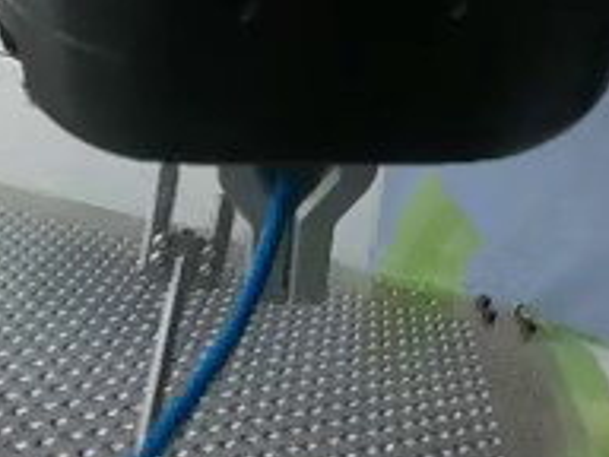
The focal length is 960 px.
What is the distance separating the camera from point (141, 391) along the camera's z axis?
0.50m

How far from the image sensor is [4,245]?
64.7 centimetres

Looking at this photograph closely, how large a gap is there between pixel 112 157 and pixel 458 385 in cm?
74.5

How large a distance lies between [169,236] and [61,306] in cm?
23.7

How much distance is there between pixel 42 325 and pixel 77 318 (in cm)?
2.6

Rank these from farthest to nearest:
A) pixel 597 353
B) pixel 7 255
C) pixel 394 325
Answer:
pixel 597 353
pixel 394 325
pixel 7 255

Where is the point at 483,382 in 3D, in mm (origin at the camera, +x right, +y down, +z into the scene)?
(112, 97, 618)

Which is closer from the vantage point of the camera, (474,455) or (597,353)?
(474,455)

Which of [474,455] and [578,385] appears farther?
[578,385]

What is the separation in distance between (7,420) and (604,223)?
74.9 centimetres

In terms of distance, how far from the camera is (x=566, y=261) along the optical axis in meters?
0.99

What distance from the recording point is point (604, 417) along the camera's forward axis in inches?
24.11

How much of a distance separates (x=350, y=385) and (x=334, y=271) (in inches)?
7.86

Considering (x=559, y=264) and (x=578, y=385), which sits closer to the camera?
(x=578, y=385)

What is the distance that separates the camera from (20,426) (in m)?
0.43

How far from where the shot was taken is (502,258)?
100.4 centimetres

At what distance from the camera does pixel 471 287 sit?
3.205ft

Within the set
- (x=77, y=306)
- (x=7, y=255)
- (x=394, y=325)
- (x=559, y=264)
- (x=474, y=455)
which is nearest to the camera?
(x=474, y=455)

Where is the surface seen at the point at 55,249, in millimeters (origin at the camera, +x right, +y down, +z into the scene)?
(-174, 14, 661)

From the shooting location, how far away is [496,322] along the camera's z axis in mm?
731

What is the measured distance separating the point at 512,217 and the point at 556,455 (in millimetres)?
527

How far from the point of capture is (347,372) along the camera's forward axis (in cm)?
58.2

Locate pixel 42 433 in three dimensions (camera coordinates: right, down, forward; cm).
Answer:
(-12.0, 9.4, 43.3)
